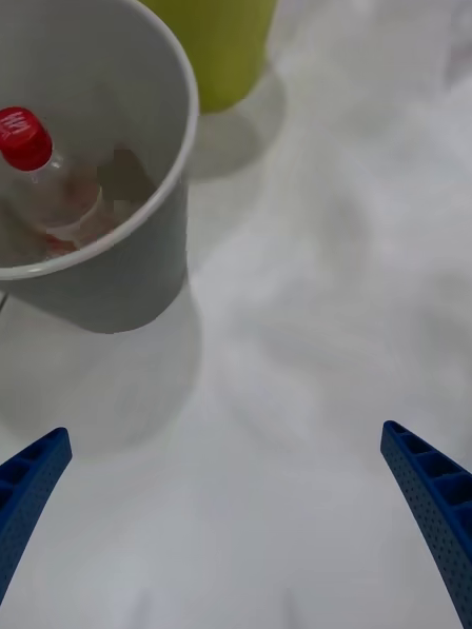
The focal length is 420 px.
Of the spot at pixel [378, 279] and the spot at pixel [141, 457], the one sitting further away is the spot at pixel [378, 279].
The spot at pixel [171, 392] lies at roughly 42.0 centimetres from the camera.
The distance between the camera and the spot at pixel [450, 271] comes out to 47.0 centimetres.
